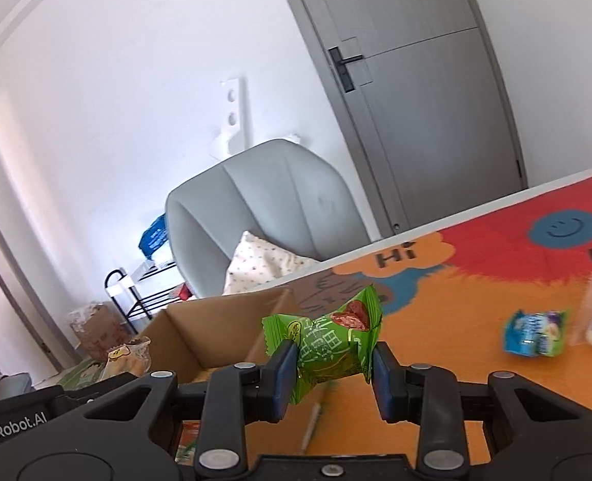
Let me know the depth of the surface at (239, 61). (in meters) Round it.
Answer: 1.7 m
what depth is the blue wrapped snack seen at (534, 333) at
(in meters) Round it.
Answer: 0.2 m
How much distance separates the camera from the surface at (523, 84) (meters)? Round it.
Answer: 1.4 m
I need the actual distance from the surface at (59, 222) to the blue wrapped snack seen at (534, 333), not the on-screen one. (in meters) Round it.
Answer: 2.6 m
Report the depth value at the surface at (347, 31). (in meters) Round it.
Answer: 1.6 m
